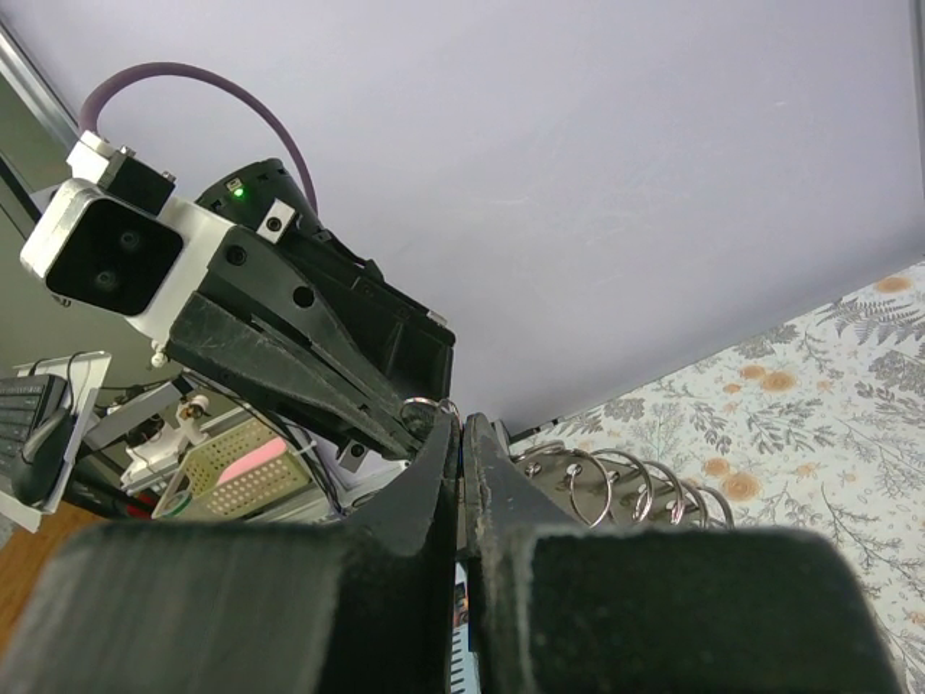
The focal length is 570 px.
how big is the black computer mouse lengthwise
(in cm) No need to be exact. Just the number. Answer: 10
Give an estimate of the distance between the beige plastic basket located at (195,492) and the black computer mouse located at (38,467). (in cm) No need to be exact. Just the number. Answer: 58
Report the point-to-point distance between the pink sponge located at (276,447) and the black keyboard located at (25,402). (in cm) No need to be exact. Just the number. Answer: 39
